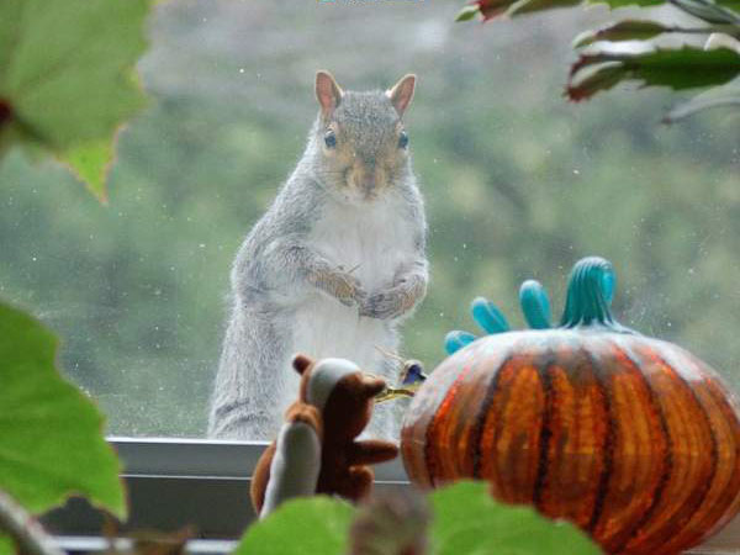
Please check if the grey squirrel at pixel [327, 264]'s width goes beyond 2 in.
yes

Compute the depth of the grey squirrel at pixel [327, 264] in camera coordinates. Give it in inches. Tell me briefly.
Looks like 38.5 in.

